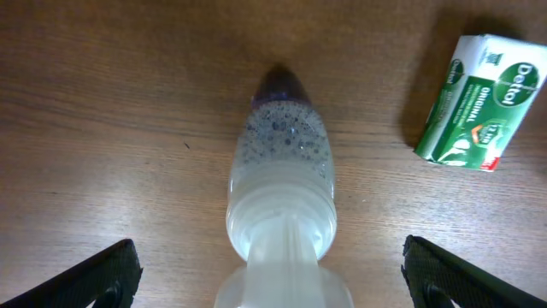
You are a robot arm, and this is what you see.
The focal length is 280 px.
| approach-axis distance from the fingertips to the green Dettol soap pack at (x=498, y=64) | 10.8cm |
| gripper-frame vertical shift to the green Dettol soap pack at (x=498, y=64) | up: 4.7cm |
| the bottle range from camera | 9.2cm |
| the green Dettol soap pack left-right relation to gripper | right |
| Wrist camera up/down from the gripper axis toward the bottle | up |
